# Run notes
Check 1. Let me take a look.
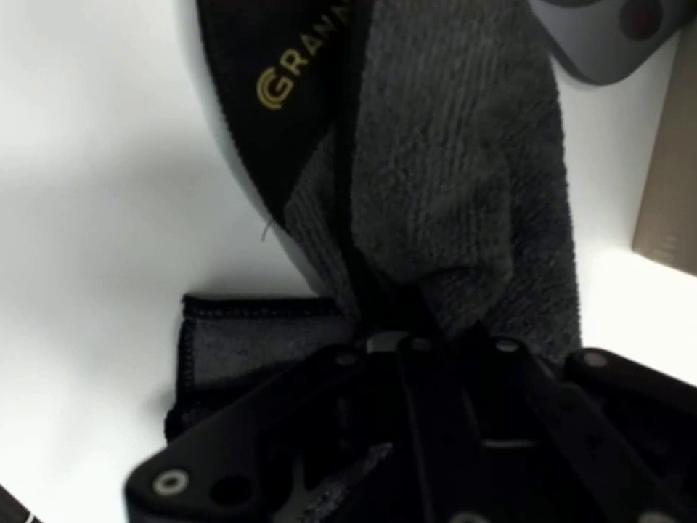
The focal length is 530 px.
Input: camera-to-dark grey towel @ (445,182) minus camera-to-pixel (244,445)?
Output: ~0.053 m.
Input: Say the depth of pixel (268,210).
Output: ~0.163 m.
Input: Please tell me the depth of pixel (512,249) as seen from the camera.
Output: ~0.151 m.
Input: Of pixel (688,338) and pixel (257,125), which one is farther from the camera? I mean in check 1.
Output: Pixel (688,338).
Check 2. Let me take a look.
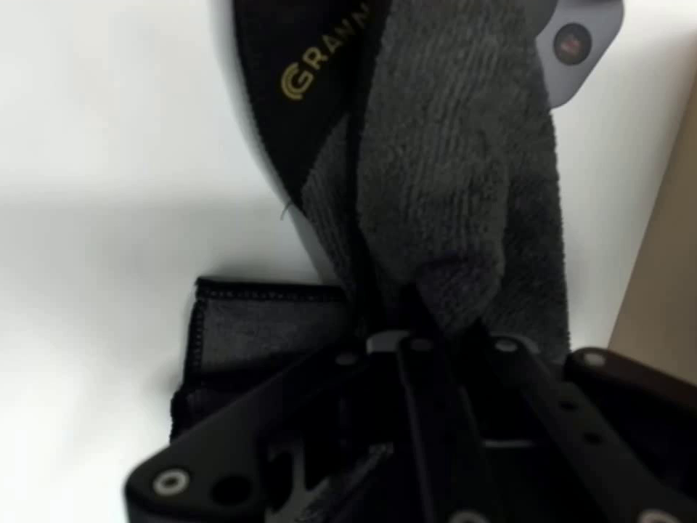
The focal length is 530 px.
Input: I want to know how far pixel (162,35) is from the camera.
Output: ~0.171 m.
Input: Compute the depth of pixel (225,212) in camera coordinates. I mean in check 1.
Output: ~0.167 m.
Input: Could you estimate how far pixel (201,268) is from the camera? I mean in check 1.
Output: ~0.171 m.
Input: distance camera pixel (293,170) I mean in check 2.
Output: ~0.168 m.
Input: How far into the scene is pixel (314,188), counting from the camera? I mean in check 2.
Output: ~0.166 m.
